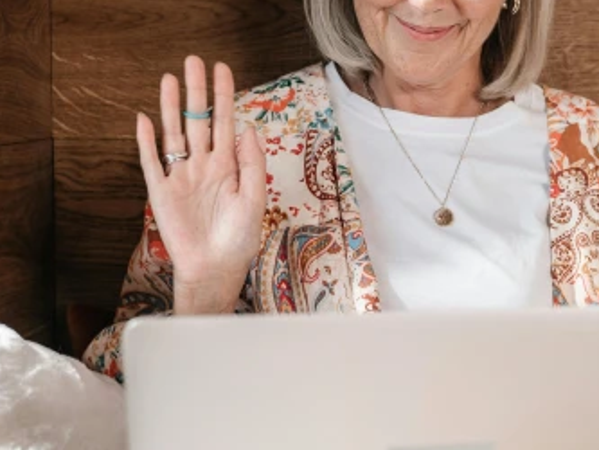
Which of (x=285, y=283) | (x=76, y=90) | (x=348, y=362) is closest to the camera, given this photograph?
(x=348, y=362)

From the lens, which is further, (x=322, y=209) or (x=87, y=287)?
(x=87, y=287)

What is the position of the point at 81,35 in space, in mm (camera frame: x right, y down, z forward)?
(-318, -281, 1695)

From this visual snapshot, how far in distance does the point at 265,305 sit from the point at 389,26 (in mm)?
385

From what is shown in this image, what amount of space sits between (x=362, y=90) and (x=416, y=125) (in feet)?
0.32

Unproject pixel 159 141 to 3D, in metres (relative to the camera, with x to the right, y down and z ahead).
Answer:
(-0.21, -0.13, 1.72)

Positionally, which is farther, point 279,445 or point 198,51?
point 198,51

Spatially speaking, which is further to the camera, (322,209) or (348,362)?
(322,209)

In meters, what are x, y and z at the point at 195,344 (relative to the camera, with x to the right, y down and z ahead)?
(-0.07, 0.08, 0.74)

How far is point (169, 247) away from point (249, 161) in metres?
0.13

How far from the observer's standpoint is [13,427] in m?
1.10

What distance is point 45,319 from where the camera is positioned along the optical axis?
1.72 meters

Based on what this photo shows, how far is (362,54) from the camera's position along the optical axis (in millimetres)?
1519

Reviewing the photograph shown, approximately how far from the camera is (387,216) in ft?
4.82

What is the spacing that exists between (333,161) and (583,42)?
44cm

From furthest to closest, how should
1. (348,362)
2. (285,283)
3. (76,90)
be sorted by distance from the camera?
1. (76,90)
2. (285,283)
3. (348,362)

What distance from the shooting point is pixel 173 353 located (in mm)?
746

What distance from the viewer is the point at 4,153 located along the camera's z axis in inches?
60.4

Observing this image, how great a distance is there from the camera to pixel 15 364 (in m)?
1.15

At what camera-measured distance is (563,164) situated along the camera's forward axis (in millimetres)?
1474

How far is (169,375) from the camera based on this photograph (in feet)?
2.46

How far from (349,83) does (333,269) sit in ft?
0.94

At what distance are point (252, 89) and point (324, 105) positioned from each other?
132 millimetres
